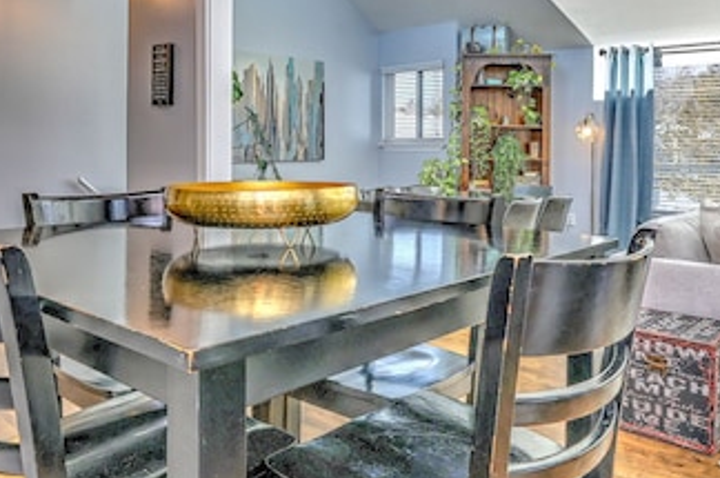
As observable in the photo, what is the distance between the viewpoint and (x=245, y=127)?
5.57m

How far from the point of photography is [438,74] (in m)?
6.13

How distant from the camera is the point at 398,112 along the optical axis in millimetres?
6512

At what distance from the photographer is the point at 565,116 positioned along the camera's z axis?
6.06 meters

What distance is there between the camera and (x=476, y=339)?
1.77m

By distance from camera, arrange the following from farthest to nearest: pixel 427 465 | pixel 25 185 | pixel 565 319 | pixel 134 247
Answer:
pixel 25 185
pixel 134 247
pixel 427 465
pixel 565 319

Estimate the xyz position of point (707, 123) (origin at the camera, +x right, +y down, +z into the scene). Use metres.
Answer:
(3.04, -1.01, 5.45)

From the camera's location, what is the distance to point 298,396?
153 centimetres

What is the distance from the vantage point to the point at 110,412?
1.27m

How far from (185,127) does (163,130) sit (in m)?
0.25

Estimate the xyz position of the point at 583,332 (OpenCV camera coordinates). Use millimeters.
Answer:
(282, 115, 819)

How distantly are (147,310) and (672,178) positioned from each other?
18.8ft

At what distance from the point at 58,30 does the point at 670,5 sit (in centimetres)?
467

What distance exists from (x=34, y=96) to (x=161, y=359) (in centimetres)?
473

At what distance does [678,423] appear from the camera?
245 centimetres

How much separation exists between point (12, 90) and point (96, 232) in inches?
141

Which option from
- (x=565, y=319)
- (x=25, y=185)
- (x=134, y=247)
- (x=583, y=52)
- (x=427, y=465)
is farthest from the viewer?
(x=583, y=52)

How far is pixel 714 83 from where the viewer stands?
17.7 feet

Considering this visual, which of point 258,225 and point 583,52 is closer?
point 258,225

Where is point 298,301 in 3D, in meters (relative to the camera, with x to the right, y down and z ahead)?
(-0.08, 0.08, 0.91)

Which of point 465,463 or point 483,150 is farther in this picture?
point 483,150

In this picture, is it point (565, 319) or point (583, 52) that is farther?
point (583, 52)

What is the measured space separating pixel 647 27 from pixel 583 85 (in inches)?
31.2
